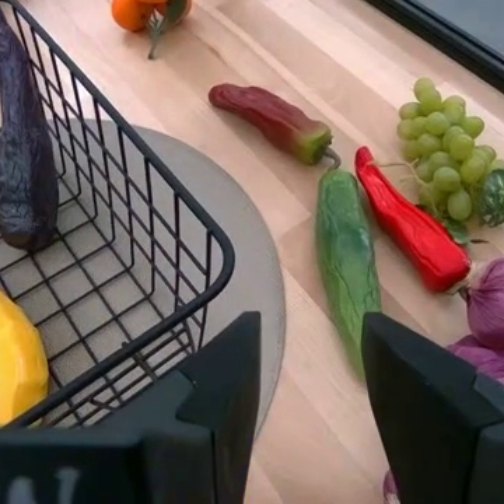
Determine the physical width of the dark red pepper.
3.3 cm
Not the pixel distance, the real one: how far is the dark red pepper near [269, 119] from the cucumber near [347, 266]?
15.4 cm
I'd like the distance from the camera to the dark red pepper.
38.1 cm
